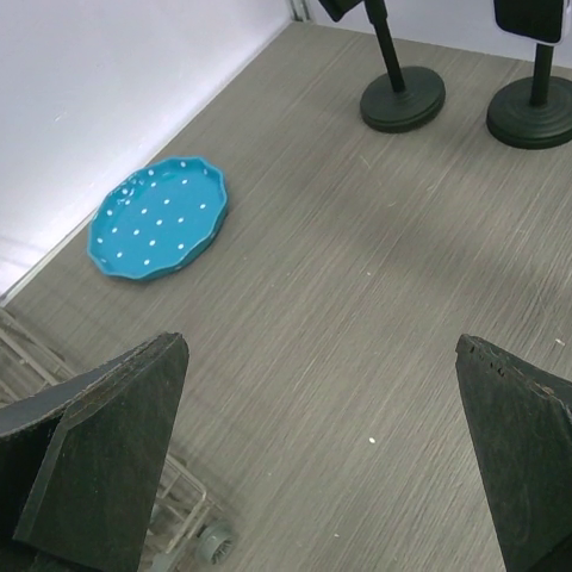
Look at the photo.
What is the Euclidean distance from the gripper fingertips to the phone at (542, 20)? Around 433 mm
